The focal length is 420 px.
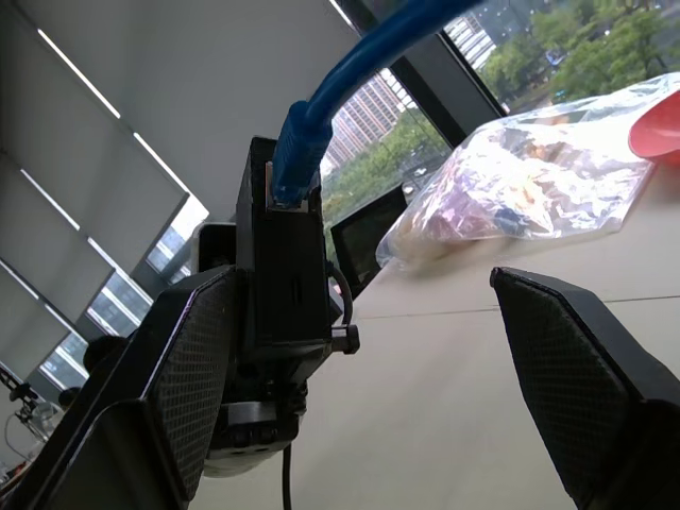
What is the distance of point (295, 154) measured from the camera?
89 mm

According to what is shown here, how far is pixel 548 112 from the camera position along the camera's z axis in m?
0.517

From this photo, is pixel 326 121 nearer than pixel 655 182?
Yes

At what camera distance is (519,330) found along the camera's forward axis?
0.091 meters

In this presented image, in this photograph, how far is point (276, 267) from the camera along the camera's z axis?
0.350ft

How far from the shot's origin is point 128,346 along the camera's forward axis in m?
0.065

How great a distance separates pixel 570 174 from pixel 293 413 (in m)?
0.411

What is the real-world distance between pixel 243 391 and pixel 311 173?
9.4 cm

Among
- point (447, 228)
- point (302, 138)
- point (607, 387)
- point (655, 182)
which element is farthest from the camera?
point (447, 228)

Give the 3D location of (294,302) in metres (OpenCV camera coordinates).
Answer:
(-0.010, 0.012, 0.107)

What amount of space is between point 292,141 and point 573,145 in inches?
18.60

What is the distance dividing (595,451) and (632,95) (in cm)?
51.2

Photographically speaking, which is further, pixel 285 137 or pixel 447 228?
pixel 447 228

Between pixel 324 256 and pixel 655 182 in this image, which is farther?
pixel 655 182

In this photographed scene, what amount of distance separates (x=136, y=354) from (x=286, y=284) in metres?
0.048

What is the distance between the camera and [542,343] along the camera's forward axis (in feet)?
0.263

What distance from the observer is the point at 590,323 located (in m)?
0.069

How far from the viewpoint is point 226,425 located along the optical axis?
0.153 m

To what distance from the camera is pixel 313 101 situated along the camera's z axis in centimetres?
8.1

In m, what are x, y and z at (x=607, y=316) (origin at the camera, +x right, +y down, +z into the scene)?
(0.046, 0.010, 0.071)

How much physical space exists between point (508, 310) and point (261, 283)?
59 millimetres

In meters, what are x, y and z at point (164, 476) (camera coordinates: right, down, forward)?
(-0.026, 0.033, 0.063)

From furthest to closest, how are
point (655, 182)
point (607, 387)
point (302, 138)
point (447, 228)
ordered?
1. point (447, 228)
2. point (655, 182)
3. point (302, 138)
4. point (607, 387)
